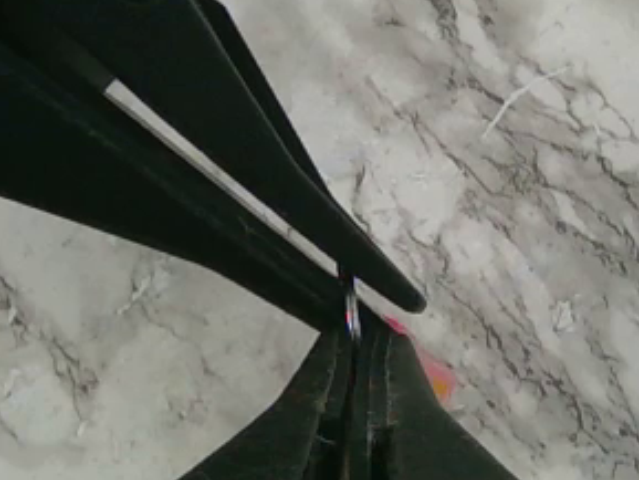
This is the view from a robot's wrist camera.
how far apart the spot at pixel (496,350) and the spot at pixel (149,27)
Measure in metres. about 0.207 m
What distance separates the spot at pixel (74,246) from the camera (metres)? about 0.351 m
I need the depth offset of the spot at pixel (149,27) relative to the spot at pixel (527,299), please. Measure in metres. about -0.178 m
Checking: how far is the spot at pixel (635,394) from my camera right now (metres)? about 0.283 m
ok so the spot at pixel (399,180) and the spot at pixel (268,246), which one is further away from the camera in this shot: the spot at pixel (399,180)
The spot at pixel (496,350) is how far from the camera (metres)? about 0.299 m
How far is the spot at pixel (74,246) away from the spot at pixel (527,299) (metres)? about 0.177 m
